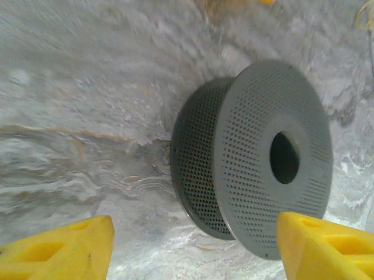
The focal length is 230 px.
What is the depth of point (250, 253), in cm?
29.1
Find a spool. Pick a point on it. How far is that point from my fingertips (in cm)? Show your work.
Where the fingertips would meet: pixel (193, 226), depth ≈ 9.3 cm
Spool: pixel (245, 169), depth ≈ 19.5 cm
Forward = object depth - fingertip depth = 19.5 - 9.3 = 10.2 cm
Right of the fingertips ≈ 4.6 cm
Down from the fingertips ≈ -1.0 cm
Distance = √(forward² + right² + down²) = √(10.2² + 4.6² + (-1.0)²) = 11.2 cm
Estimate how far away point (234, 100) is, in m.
0.191
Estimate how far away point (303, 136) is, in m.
0.250
